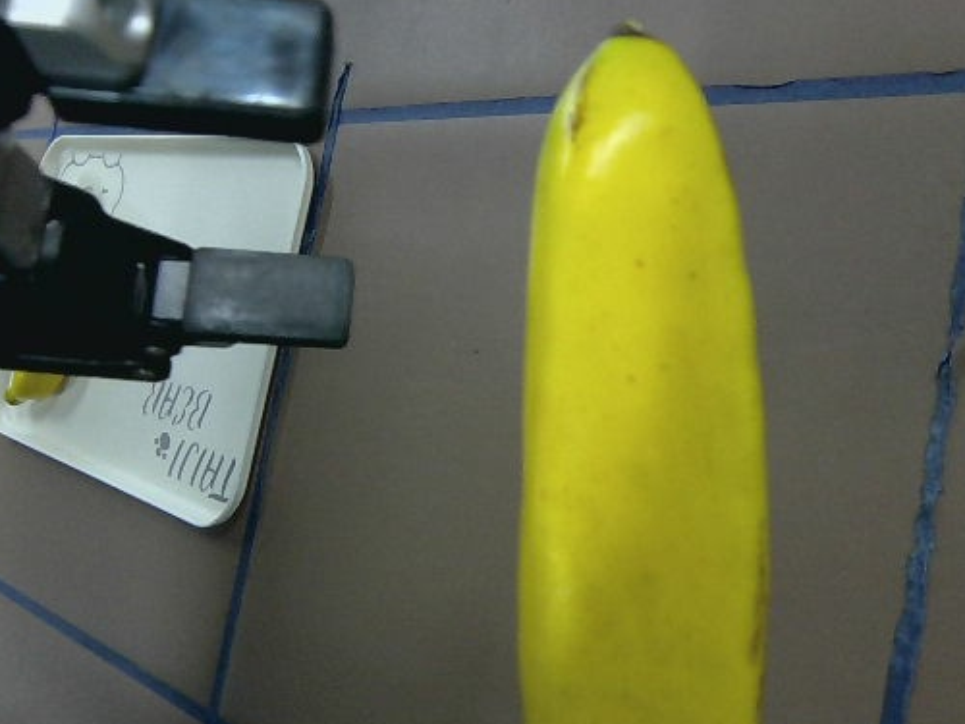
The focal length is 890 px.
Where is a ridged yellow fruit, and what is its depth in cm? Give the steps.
Location: (645, 475)
Edges: (525, 414), (763, 414)
Size in pixels = 763 - 525 = 238 px
Real size ≈ 3.3 cm
Distance from the camera = focal length * real size / size in pixels = 890 * 3.3 / 238 = 12.3 cm
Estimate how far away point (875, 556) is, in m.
0.35
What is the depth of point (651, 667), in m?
0.12
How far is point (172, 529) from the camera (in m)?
0.63
